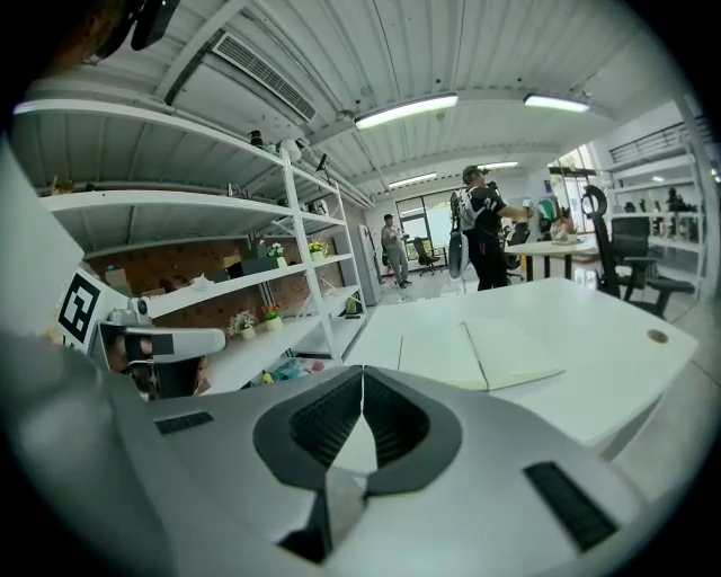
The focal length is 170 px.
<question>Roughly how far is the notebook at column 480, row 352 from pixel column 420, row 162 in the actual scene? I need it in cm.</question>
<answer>423 centimeters</answer>
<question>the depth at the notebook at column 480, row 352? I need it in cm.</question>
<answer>28 centimeters</answer>
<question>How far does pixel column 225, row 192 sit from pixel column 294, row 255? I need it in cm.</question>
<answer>107 centimeters</answer>
